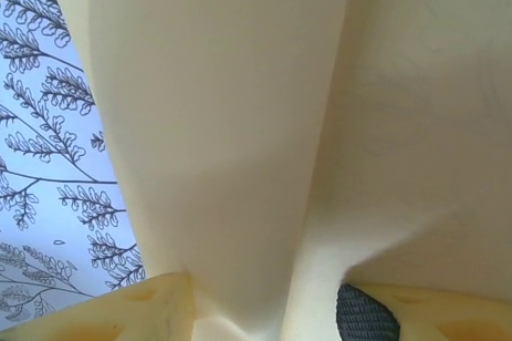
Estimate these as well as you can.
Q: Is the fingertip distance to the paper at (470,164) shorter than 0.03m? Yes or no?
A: No.
